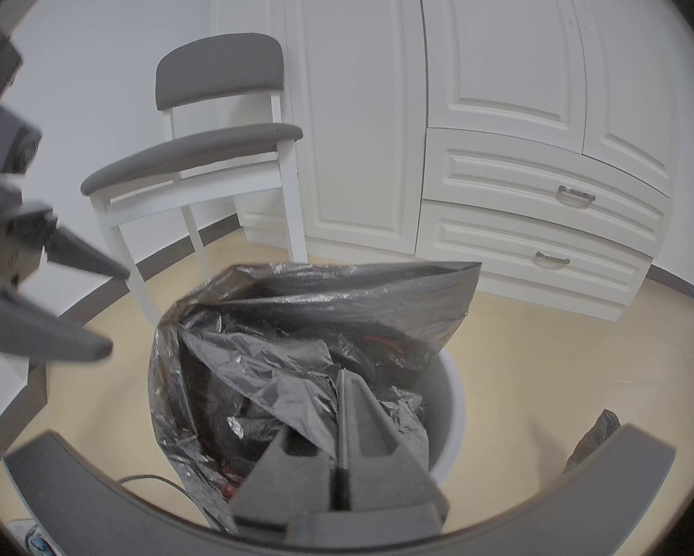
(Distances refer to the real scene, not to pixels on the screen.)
the point at x=500, y=255–the point at x=358, y=152 distance	0.494 m.
the point at x=435, y=204 z-depth	0.524 m.
the point at x=500, y=255 distance from lens	0.514 m.
the point at x=391, y=129 vs the point at x=315, y=232 closest	The point at x=391, y=129.
deeper of the point at x=169, y=244 and the point at x=281, y=114	The point at x=169, y=244.
the point at x=358, y=152 depth from viewpoint	0.532 m.
